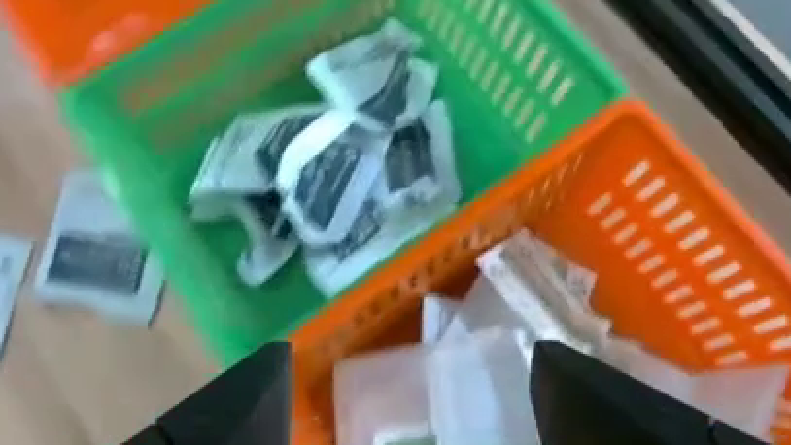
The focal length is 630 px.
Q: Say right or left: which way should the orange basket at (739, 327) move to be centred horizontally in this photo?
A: left
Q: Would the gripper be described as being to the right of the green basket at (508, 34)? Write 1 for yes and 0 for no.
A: 0
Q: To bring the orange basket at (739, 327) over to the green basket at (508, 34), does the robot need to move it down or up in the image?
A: up
